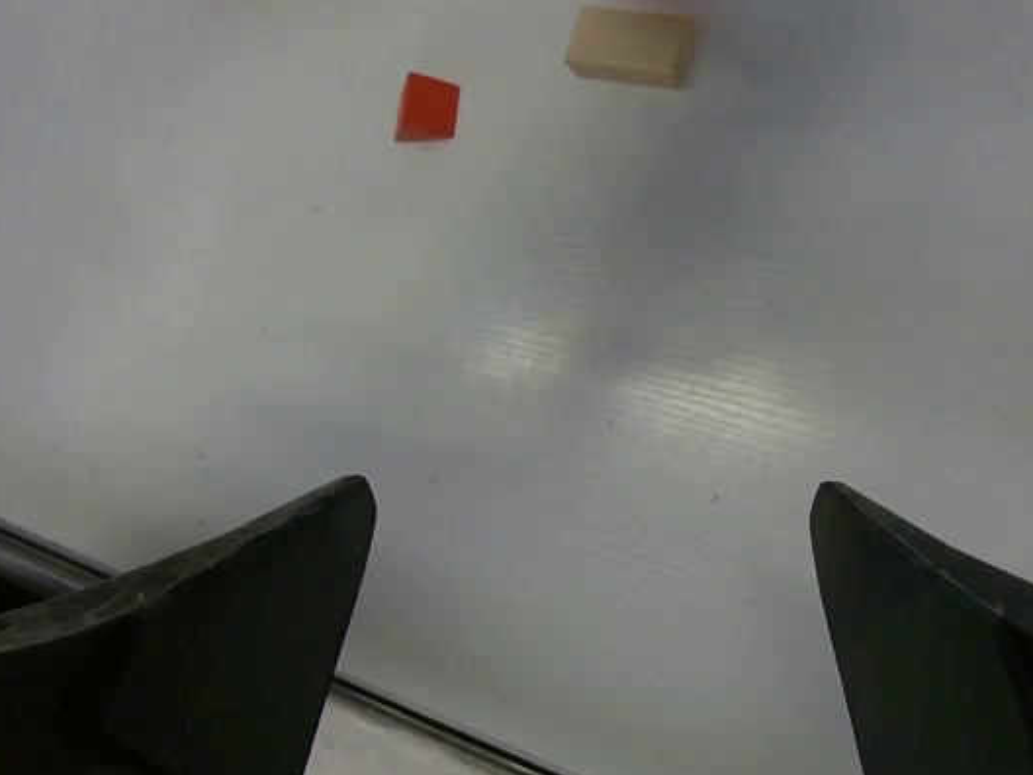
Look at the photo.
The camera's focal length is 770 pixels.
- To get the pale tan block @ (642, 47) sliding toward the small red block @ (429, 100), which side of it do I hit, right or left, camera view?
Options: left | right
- right
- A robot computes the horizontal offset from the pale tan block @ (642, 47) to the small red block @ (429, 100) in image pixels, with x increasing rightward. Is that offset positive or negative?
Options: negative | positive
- negative
